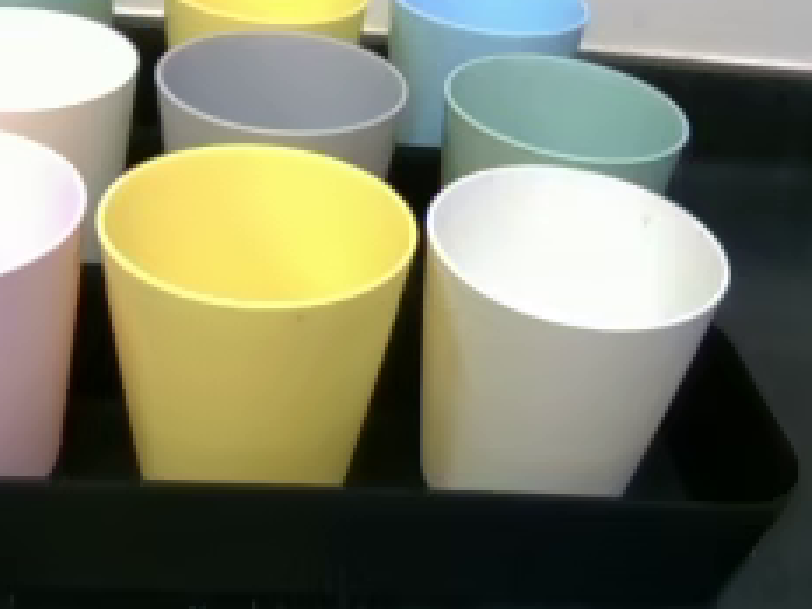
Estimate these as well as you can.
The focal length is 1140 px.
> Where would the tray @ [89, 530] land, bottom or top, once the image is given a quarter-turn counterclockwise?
bottom
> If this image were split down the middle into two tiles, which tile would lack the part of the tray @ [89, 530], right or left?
right
